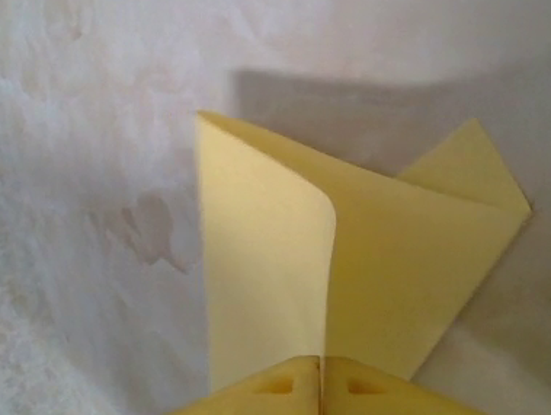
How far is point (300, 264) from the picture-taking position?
0.426 feet

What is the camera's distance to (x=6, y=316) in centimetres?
45.1

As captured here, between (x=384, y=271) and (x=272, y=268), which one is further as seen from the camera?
(x=272, y=268)

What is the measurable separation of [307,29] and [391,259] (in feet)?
0.163

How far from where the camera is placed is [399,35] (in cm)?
9.8

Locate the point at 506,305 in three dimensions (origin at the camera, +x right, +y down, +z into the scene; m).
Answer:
(0.040, 0.017, 0.096)

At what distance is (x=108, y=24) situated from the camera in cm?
18.8

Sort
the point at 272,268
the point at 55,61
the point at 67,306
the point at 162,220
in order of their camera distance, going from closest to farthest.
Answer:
the point at 272,268 < the point at 162,220 < the point at 55,61 < the point at 67,306

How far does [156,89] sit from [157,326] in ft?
0.307

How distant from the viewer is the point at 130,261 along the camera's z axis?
0.739 feet

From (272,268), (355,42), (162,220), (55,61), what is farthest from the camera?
(55,61)

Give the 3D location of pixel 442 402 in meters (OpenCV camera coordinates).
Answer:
(0.022, 0.025, 0.075)

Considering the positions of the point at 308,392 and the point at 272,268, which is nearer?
the point at 308,392

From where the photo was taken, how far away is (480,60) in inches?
3.43

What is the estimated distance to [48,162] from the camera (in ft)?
0.897

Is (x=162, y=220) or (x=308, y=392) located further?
(x=162, y=220)

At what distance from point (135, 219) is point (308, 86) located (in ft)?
0.365

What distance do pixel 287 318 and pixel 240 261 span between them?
0.021 m

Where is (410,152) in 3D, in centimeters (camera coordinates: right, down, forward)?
(2.5, -1.0, 10.3)

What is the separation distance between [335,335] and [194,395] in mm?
102

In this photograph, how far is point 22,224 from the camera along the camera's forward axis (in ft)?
1.124

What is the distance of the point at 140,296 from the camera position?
22.6cm

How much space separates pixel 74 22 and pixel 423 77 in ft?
0.513
